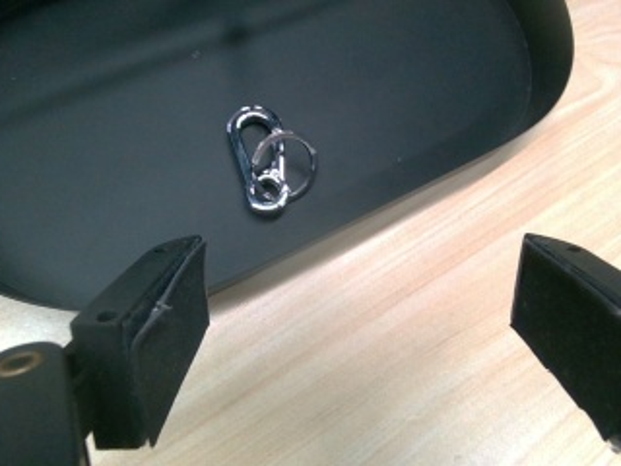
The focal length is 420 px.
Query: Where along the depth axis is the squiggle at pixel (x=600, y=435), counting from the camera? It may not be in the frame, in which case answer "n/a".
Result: n/a
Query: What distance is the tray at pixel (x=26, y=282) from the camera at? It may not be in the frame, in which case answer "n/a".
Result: 155 millimeters
